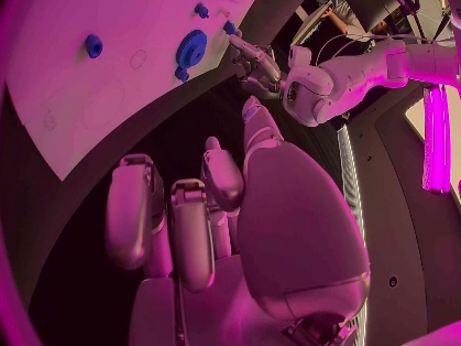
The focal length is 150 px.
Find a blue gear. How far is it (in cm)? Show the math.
Location: (191, 50)
Edge pixels: (180, 66), (203, 32)
Size in the image = √((203 - 180)² + (66 - 32)²) = 41 px
Actual size ≈ 5.9 cm
Distance = focal length · actual size / size in the image = 150 · 5.9 / 41 = 21.6 cm
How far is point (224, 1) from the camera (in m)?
0.189
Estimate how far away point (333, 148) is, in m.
2.258
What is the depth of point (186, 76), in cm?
24.0
